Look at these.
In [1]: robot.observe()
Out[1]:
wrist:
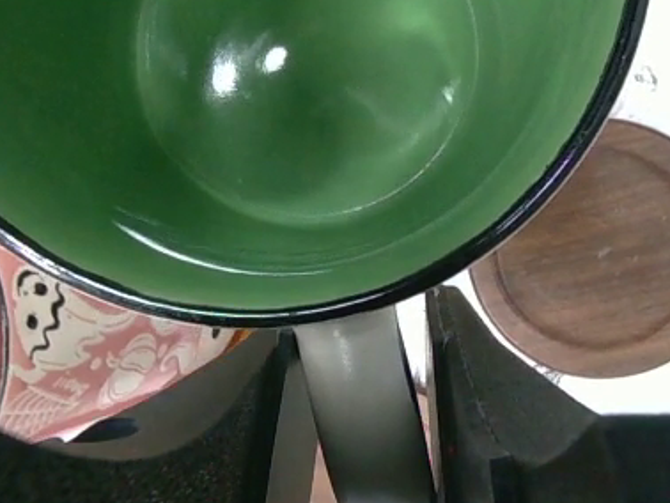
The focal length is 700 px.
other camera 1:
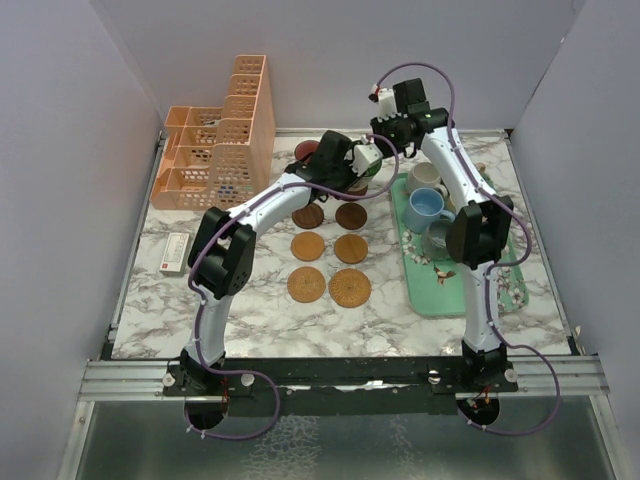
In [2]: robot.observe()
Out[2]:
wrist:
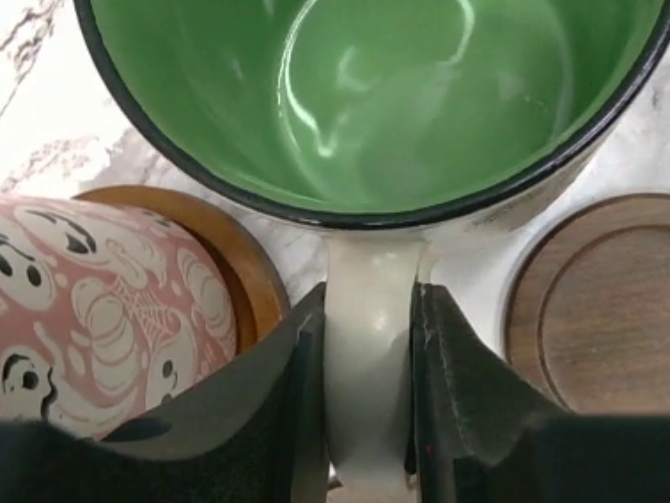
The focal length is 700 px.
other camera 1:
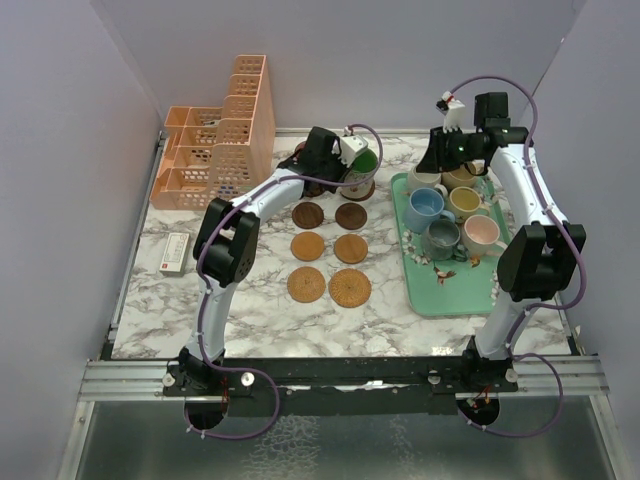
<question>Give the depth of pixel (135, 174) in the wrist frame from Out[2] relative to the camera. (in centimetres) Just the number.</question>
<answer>25.1</answer>
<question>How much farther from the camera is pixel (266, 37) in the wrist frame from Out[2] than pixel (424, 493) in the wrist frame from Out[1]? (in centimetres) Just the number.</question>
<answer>5.9</answer>
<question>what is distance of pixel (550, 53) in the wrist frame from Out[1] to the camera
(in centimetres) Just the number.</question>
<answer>10.8</answer>
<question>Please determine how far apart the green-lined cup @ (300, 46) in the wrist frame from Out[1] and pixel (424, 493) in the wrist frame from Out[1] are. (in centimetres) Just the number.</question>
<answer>9.4</answer>
